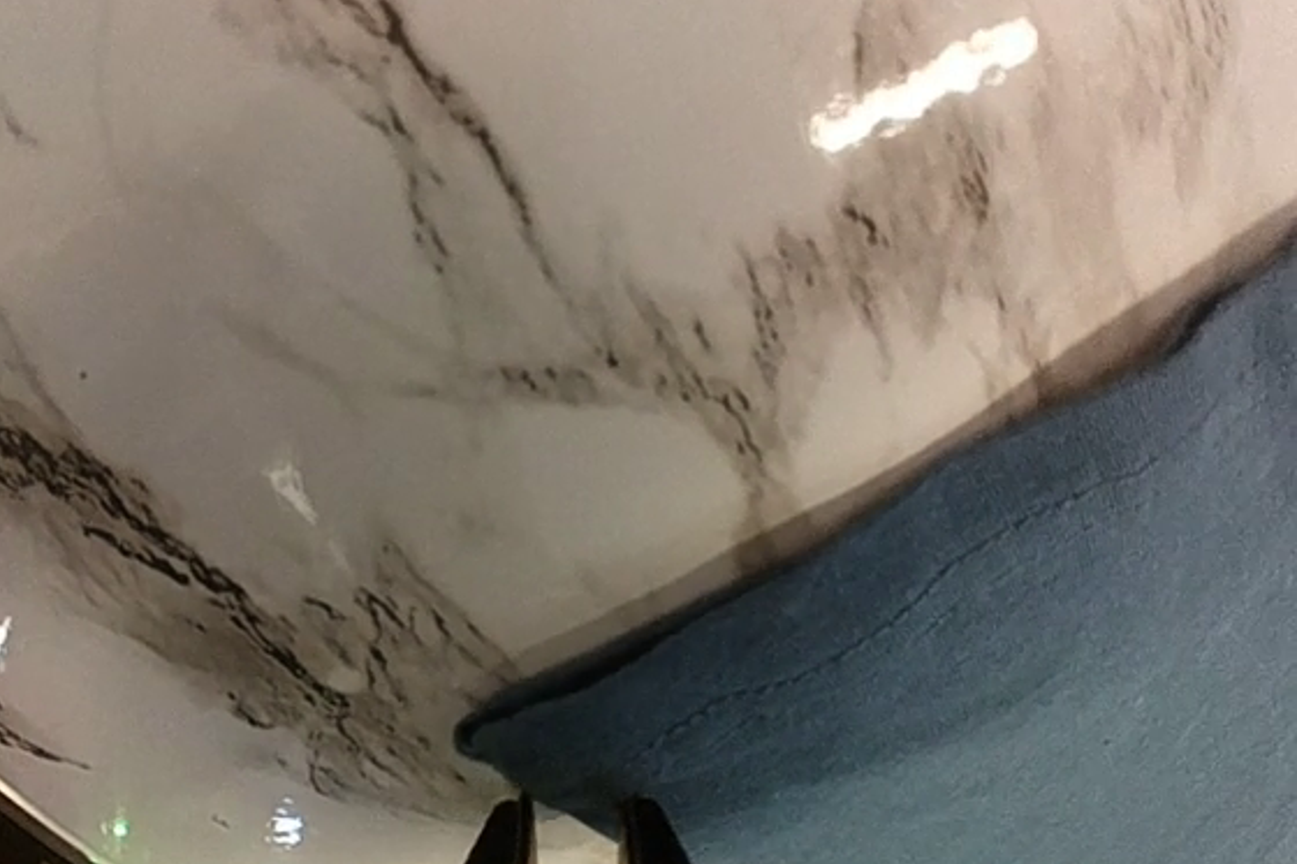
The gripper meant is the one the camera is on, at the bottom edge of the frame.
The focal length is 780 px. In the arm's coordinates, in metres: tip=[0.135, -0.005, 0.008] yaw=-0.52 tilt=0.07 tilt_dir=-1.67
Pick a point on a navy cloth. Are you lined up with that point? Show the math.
Navy cloth: pixel (990, 737)
Going straight down, the gripper lands at: (576, 811)
Error right in the picture ≈ 0.059 m
Error up in the picture ≈ 0.006 m
Picture right, in the arm's axes = (cos(yaw), sin(yaw)) = (cos(-0.52), sin(-0.52)) = (0.868, -0.497)
Picture up, in the arm's axes = (-sin(yaw), cos(yaw)) = (0.497, 0.868)
Move = error right × picture right + error up × picture up = 0.059 × (0.868, -0.497) + 0.006 × (0.497, 0.868) = (0.054, -0.024) m
Target = tip + move = (0.135, -0.005) + (0.054, -0.024) = (0.189, -0.029) m
Distance to move = √(0.054² + (-0.024)²) = 0.059 m
Lined up (within 0.02 m)? 0.059 ≥ 0.02, so no
